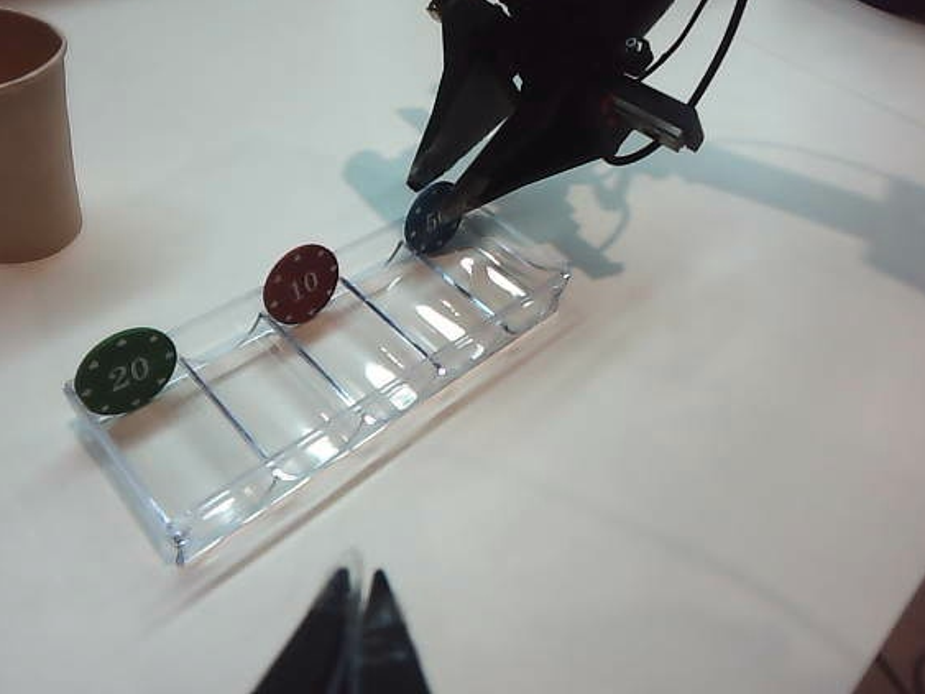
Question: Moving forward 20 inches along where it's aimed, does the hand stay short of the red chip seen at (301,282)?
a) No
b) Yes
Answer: a

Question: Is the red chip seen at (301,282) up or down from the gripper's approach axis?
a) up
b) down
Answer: b

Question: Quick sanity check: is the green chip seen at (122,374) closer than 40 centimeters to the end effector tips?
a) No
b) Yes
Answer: b

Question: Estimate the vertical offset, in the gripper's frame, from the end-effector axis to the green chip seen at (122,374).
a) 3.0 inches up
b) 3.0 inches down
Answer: b

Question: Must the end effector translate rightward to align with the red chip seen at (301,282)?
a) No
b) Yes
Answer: a

